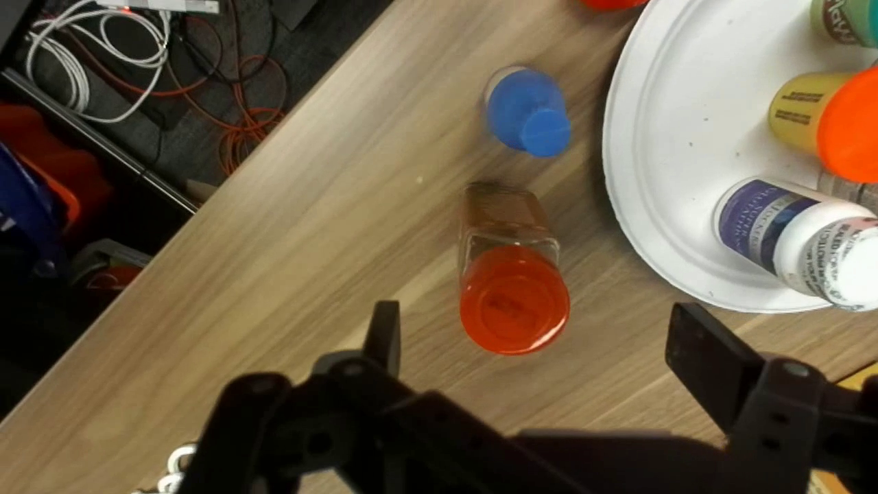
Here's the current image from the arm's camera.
the orange-red lid at x=513, y=297 - width: 0.043 meters
closest to lens, the jar at x=797, y=230 or the orange-red lid at x=513, y=297: The orange-red lid
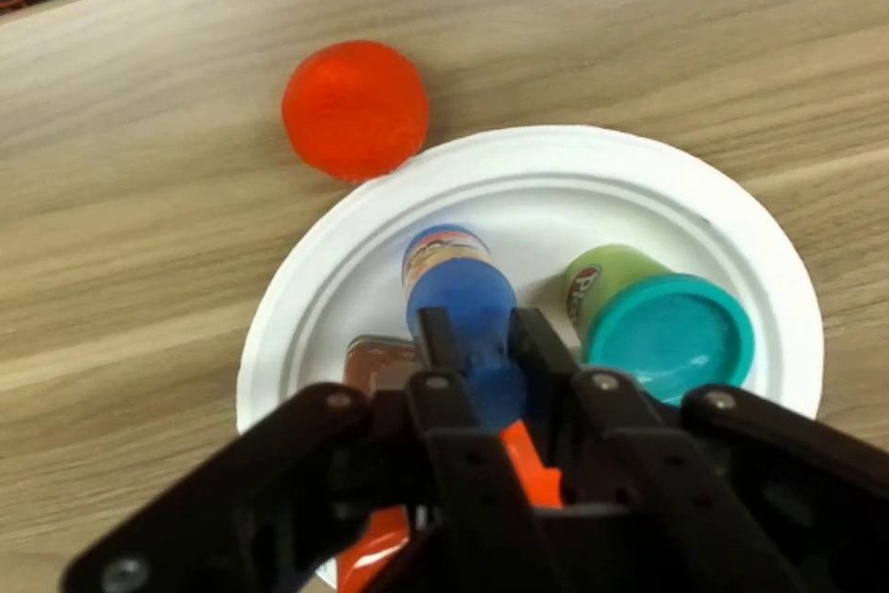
the round red-orange plushie - width: 0.043 meters
